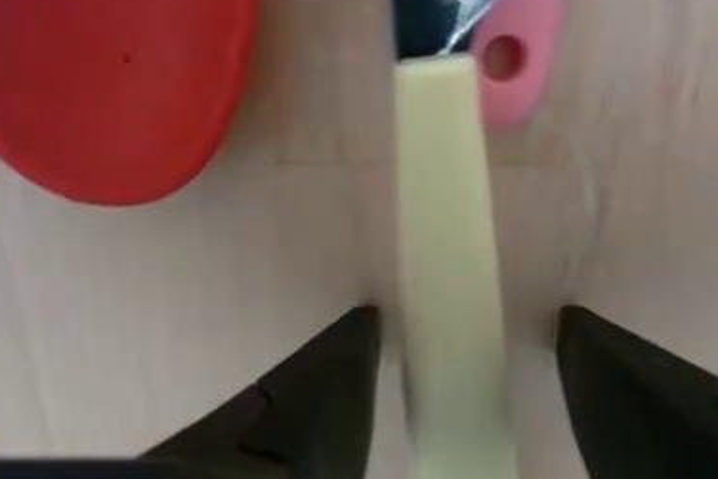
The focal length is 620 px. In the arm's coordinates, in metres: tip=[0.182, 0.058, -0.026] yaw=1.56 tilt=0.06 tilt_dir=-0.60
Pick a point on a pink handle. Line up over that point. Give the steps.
Pink handle: pixel (518, 31)
Spot straight below the gripper: (463, 333)
Error right in the image ≈ 0.003 m
Error up in the image ≈ 0.053 m
Image right, in the arm's axes = (cos(yaw), sin(yaw)) = (cos(1.56), sin(1.56)) = (0.011, 1.000)
Image up, in the arm's axes = (-sin(yaw), cos(yaw)) = (-1.000, 0.011)
Move = error right × image right + error up × image up = 0.003 × (0.011, 1.000) + 0.053 × (-1.000, 0.011) = (-0.053, 0.004) m
Target = tip + move = (0.182, 0.058) + (-0.053, 0.004) = (0.129, 0.062) m
Distance to move = √((-0.053)² + 0.004²) = 0.053 m
Lined up to begin with (within 0.02 m)? 0.053 ≥ 0.02, so no
